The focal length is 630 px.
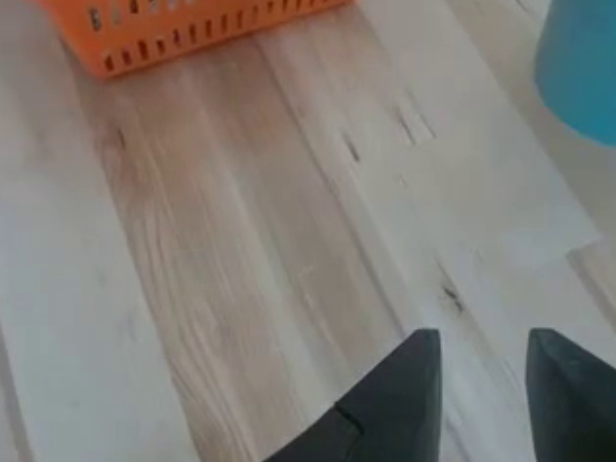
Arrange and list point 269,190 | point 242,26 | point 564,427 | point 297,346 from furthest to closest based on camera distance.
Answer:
point 242,26
point 269,190
point 297,346
point 564,427

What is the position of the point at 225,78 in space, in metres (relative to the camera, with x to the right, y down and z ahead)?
(-0.033, -0.064, 0.281)

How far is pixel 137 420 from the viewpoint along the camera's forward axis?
21.0 centimetres

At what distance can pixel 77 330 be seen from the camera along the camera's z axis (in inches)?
8.83

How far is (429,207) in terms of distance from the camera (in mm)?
252

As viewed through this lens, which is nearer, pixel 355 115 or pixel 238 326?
pixel 238 326

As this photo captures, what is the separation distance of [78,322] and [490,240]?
0.15 meters

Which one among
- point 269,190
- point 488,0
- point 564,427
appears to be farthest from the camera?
point 488,0

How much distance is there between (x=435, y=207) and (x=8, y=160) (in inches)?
6.31

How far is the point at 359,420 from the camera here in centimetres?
7.1

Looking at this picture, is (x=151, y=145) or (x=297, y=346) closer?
(x=297, y=346)

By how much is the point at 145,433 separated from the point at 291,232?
85 mm

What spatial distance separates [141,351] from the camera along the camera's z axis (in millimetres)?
221

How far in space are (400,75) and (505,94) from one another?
49 mm

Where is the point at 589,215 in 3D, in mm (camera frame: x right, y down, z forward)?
(118, -7, 252)

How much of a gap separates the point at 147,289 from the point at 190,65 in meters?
0.10

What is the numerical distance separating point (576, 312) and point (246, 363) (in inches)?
4.85

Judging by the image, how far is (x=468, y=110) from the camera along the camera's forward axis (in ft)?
0.91

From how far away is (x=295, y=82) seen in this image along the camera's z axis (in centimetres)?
28.1

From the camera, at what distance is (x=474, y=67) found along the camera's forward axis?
0.955ft

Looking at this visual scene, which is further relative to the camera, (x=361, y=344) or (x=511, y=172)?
(x=511, y=172)

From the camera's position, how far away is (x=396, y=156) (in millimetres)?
263

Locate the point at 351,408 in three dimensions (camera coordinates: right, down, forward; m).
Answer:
(0.005, 0.021, 0.074)
